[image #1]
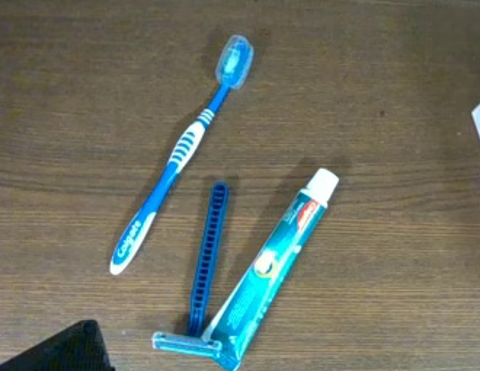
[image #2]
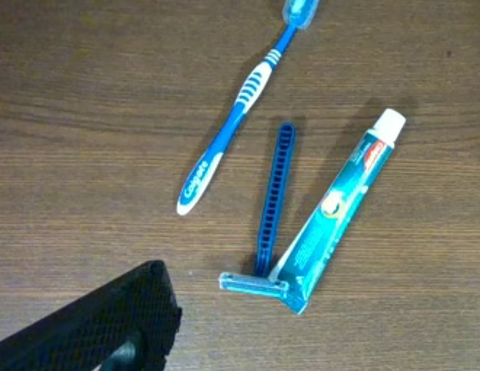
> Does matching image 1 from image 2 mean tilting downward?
no
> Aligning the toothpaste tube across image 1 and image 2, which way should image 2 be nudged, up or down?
down
